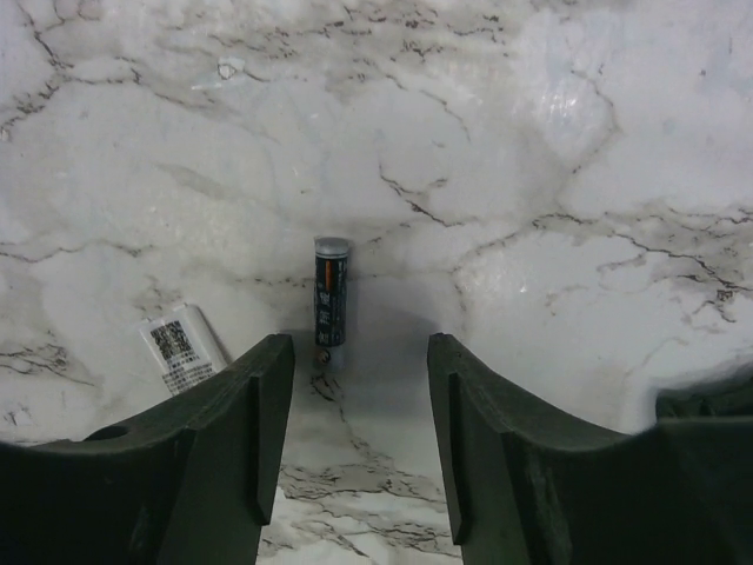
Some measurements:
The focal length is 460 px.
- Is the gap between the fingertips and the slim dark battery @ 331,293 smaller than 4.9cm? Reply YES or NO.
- YES
